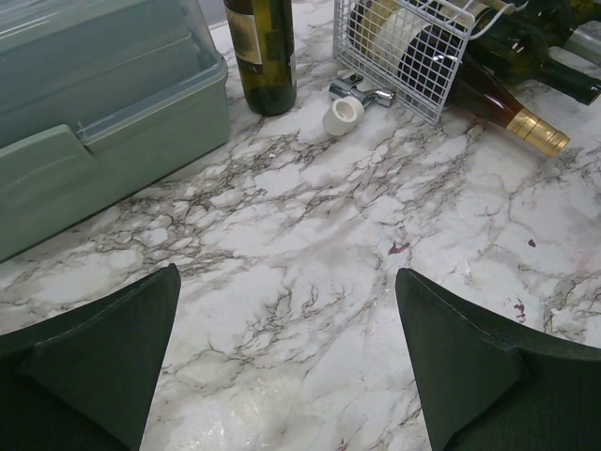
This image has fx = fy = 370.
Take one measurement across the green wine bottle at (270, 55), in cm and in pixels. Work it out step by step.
Physical span: about 6.9 cm
Endpoints: (237, 58), (294, 54)
Span in pixels = sqrt((294 - 237)^2 + (58 - 54)^2) = 57 px
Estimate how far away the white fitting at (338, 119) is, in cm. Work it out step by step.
Physical span: about 5.7 cm
Endpoints: (327, 131), (358, 99)
Span in pixels = sqrt((358 - 327)^2 + (131 - 99)^2) = 45 px
Depth = focal length * physical span / span in pixels = 370 * 5.7 / 45 = 46.9 cm
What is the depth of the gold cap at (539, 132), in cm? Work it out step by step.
Physical span: about 6.2 cm
Endpoints: (515, 117), (562, 148)
Span in pixels = sqrt((562 - 515)^2 + (148 - 117)^2) = 56 px
Depth = focal length * physical span / span in pixels = 370 * 6.2 / 56 = 41.0 cm
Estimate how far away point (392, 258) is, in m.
0.40
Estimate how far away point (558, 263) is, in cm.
38.8
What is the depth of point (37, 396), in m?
0.07
